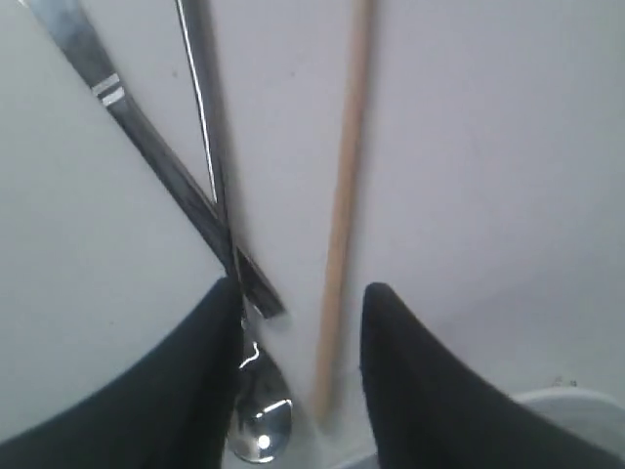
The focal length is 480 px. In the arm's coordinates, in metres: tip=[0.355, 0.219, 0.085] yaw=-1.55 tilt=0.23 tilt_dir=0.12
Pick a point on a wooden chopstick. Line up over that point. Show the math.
Wooden chopstick: at (345, 194)
Spot straight below the gripper: (316, 261)
Error right in the picture: about 0.013 m
Error up in the picture: about 0.031 m
Picture right, in the arm's axes = (cos(yaw), sin(yaw)) = (cos(-1.55), sin(-1.55)) = (0.021, -1.000)
Picture up, in the arm's axes = (-sin(yaw), cos(yaw)) = (1.000, 0.021)
Move = error right * picture right + error up * picture up = 0.013 * (0.021, -1.000) + 0.031 * (1.000, 0.021) = (0.031, -0.012) m
New position = tip + move = (0.355, 0.219) + (0.031, -0.012) = (0.386, 0.207) m
Distance to move = sqrt(0.031^2 + (-0.012)^2) = 0.033 m
Lined up already (within 0.02 m)? 0.033 >= 0.02, so no
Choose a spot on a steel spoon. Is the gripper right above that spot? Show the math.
Steel spoon: at (262, 420)
Spot straight below the gripper: (316, 261)
Error right in the picture: about -0.022 m
Error up in the picture: about -0.070 m
Picture right, in the arm's axes = (cos(yaw), sin(yaw)) = (cos(-1.55), sin(-1.55)) = (0.021, -1.000)
Picture up, in the arm's axes = (-sin(yaw), cos(yaw)) = (1.000, 0.021)
Move = error right * picture right + error up * picture up = -0.022 * (0.021, -1.000) + (-0.070) * (1.000, 0.021) = (-0.070, 0.021) m
New position = tip + move = (0.355, 0.219) + (-0.070, 0.021) = (0.285, 0.240) m
Distance to move = sqrt((-0.070)^2 + 0.021^2) = 0.073 m
Lined up (within 0.02 m)? 0.073 >= 0.02, so no
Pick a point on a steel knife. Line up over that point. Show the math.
Steel knife: at (146, 147)
Spot straight below the gripper: (316, 261)
Error right in the picture: about -0.071 m
Error up in the picture: about 0.049 m
Picture right, in the arm's axes = (cos(yaw), sin(yaw)) = (cos(-1.55), sin(-1.55)) = (0.021, -1.000)
Picture up, in the arm's axes = (-sin(yaw), cos(yaw)) = (1.000, 0.021)
Move = error right * picture right + error up * picture up = -0.071 * (0.021, -1.000) + 0.049 * (1.000, 0.021) = (0.048, 0.072) m
New position = tip + move = (0.355, 0.219) + (0.048, 0.072) = (0.403, 0.291) m
Distance to move = sqrt(0.048^2 + 0.072^2) = 0.087 m
Lined up already (within 0.02 m)? 0.087 >= 0.02, so no
